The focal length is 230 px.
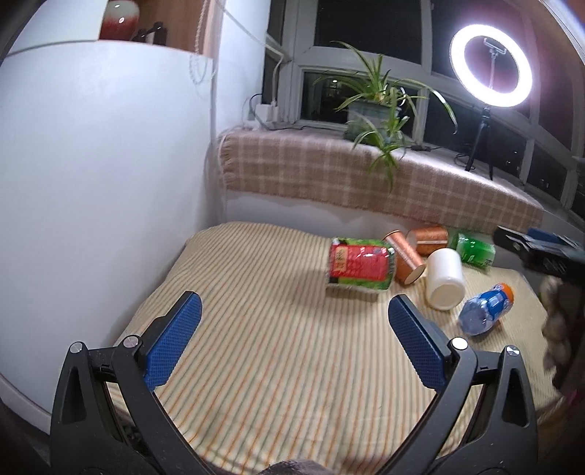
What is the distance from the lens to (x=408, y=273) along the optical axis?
335 millimetres

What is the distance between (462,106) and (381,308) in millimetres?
1273

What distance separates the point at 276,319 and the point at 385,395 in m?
0.17

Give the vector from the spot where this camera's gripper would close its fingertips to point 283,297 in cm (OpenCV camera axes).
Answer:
(-1.4, 6.4, 19.3)

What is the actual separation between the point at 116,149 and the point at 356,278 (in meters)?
0.40

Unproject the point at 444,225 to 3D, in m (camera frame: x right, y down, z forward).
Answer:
(0.362, -0.012, 0.449)

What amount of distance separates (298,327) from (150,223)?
0.998 ft

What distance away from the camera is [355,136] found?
0.53 meters

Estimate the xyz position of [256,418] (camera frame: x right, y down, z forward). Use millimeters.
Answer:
(-36, 188, 166)

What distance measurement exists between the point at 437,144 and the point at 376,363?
3.970ft

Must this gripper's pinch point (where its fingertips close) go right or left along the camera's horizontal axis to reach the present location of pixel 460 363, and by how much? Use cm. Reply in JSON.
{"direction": "right", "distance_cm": 5.7}

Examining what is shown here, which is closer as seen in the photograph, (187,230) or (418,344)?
(418,344)

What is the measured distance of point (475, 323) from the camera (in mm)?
235

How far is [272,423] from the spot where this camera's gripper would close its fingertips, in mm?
162

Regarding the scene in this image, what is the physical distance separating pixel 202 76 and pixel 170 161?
204 mm

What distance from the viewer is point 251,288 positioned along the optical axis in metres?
0.33

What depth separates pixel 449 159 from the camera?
1.851 feet

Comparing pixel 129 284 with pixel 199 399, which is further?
pixel 129 284

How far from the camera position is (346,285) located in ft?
1.03

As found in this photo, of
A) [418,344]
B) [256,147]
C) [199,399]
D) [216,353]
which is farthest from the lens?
[256,147]

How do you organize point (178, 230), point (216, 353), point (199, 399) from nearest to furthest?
1. point (199, 399)
2. point (216, 353)
3. point (178, 230)

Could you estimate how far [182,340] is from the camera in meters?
0.08

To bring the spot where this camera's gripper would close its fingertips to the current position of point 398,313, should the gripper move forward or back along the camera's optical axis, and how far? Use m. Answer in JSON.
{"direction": "back", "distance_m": 0.037}

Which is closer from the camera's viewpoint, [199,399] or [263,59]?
[199,399]

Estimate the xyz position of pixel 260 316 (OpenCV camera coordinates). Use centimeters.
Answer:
(-4.5, 11.6, 28.7)

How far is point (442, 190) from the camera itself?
41.2cm

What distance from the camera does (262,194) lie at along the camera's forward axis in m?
0.52
